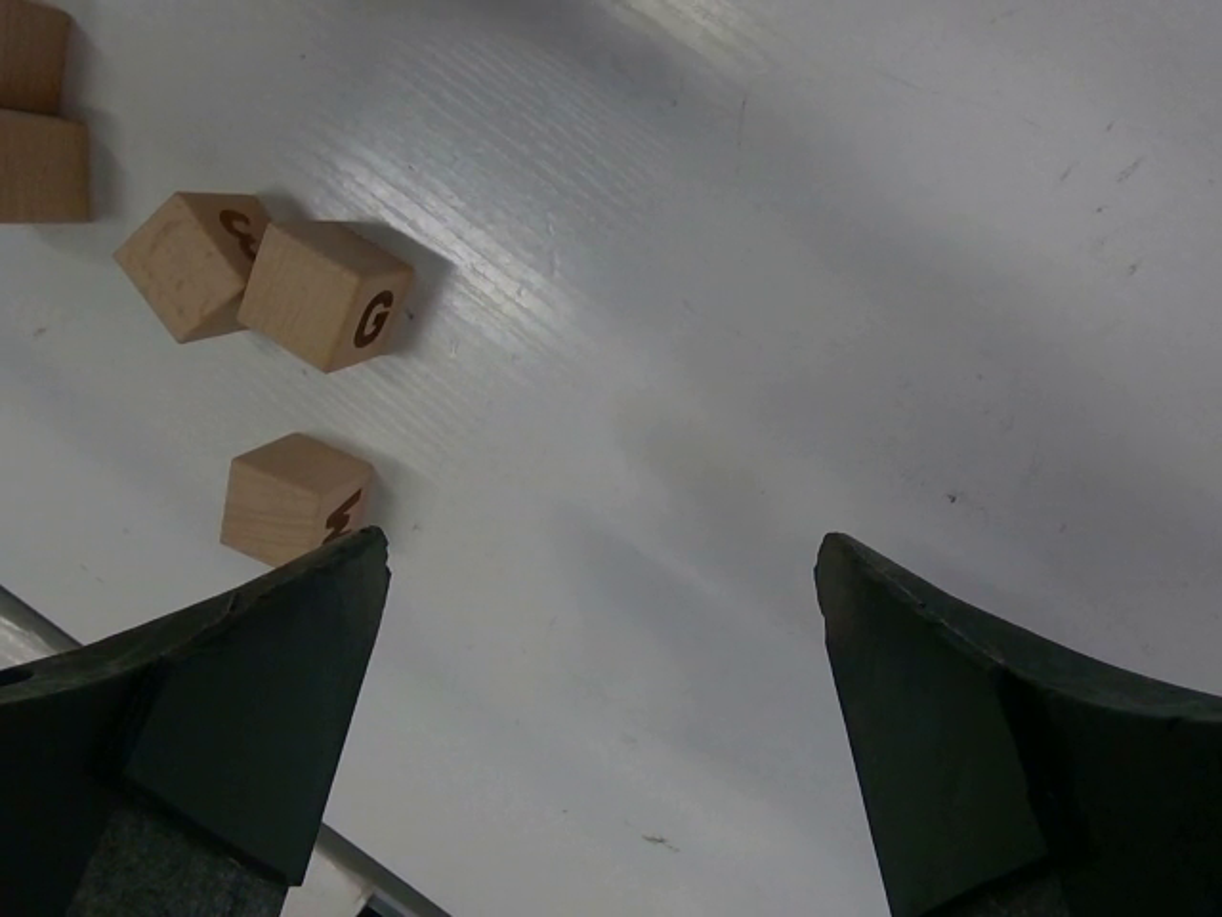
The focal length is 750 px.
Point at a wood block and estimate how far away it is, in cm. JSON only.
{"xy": [325, 295], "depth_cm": 19.4}
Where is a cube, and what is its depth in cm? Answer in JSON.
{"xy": [41, 52], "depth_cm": 21.4}
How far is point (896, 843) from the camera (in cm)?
10.4
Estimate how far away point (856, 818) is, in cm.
24.1
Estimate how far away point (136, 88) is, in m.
0.219
